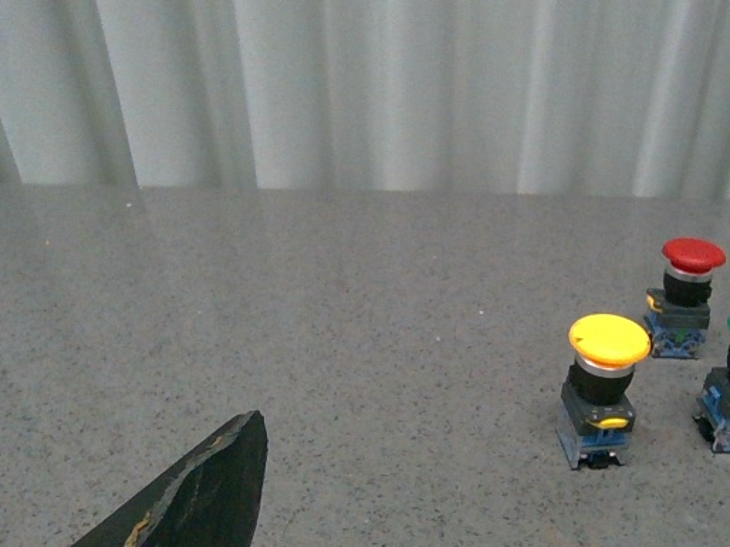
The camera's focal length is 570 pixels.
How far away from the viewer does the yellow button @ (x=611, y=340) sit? Roughly 270mm
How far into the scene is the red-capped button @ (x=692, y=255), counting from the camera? Roughly 353mm
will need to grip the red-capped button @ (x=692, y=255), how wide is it Roughly 36mm
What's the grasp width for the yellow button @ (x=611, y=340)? Roughly 39mm
